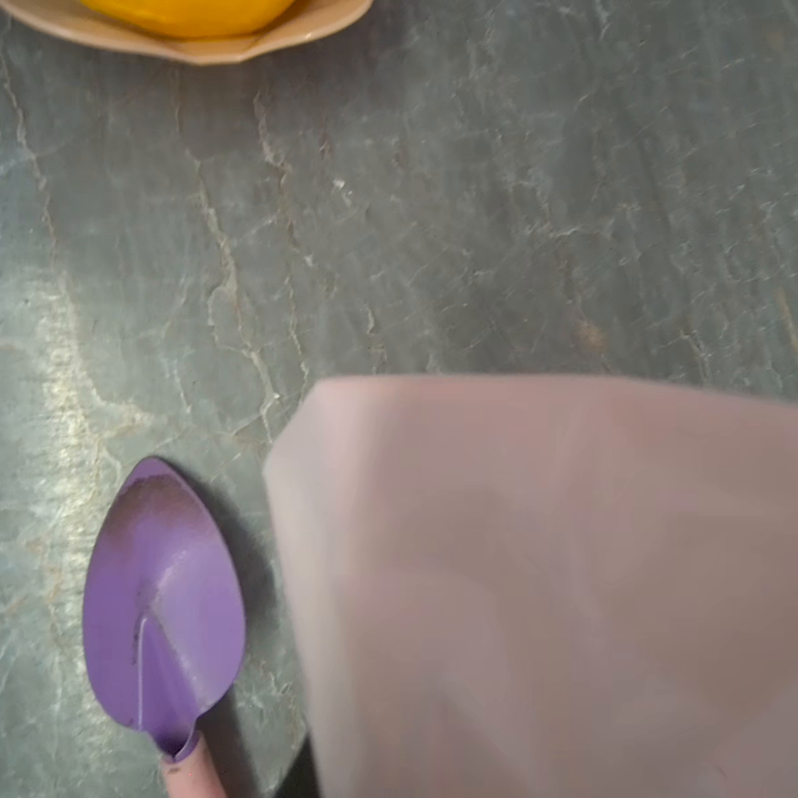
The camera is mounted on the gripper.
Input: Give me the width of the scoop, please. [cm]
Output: It's about 7.0 cm across.
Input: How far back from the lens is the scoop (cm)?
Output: 19.1 cm, roughly.
